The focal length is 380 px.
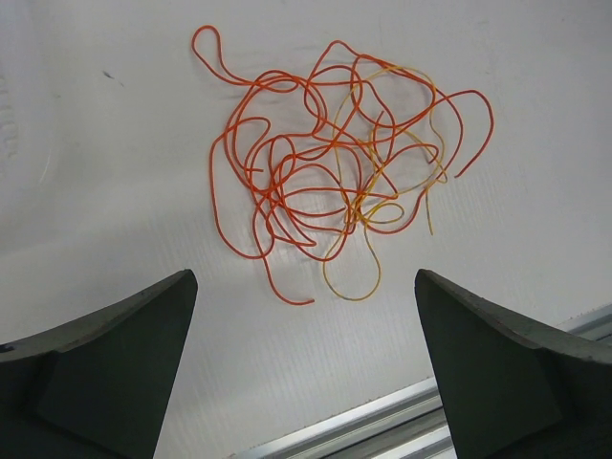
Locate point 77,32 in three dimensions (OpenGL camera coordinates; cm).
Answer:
(-14.3, 13.9, -24.7)

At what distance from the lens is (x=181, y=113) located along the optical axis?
25.8 centimetres

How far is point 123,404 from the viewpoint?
0.095 m

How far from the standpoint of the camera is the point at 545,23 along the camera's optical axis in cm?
32.0

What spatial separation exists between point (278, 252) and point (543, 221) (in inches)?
9.18

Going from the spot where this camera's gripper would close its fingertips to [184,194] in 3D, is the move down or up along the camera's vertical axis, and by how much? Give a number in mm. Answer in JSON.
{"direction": "up", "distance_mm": 50}

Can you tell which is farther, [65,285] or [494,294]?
[494,294]

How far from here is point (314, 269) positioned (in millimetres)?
274

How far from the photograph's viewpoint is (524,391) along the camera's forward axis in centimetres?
7.3

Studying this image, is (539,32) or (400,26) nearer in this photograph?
(400,26)

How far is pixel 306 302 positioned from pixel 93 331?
0.193 m

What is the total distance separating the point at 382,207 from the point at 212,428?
19.9cm

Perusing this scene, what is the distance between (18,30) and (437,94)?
0.297 metres

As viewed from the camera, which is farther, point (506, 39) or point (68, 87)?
point (506, 39)

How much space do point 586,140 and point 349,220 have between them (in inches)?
9.54

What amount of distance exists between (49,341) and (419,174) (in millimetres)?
270

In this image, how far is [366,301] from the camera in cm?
28.1

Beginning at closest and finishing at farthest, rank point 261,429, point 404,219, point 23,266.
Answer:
point 23,266 → point 261,429 → point 404,219

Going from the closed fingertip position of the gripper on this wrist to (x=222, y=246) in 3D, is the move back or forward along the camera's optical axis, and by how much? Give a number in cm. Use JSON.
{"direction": "forward", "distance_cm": 11.2}

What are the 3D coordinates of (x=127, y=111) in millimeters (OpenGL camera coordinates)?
(-113, 89, -252)

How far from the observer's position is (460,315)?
4.12 inches

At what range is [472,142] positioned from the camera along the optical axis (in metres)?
0.303

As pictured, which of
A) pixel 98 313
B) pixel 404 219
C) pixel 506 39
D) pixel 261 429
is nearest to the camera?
pixel 98 313

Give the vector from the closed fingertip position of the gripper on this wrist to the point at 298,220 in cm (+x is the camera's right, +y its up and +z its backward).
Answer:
(0.4, 3.3, -11.9)

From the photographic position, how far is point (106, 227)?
0.247 metres

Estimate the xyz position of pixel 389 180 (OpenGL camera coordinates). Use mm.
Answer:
(73, 48, -288)

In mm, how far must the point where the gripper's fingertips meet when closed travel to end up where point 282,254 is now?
120
